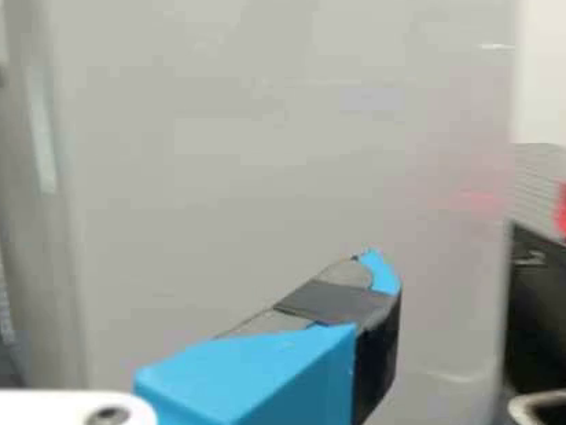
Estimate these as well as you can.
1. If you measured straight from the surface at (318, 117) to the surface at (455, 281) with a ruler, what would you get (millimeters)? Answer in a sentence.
The vector from the surface at (318, 117) to the surface at (455, 281) has a length of 140 millimetres.
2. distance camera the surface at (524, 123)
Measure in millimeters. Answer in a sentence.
Relative to the camera, the surface at (524, 123) sits at a depth of 1165 millimetres.
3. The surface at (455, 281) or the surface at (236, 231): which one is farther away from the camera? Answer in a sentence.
Comparing how far the surface at (455, 281) and the surface at (236, 231) are from the camera, the farther is the surface at (455, 281).
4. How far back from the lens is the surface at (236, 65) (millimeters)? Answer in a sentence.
Along the camera's viewing axis, the surface at (236, 65) is 255 millimetres out.
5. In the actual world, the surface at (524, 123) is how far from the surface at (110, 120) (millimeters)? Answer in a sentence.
From the surface at (524, 123) to the surface at (110, 120) it is 1072 millimetres.
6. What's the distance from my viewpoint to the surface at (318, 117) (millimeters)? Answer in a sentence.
The surface at (318, 117) is at a depth of 278 millimetres.
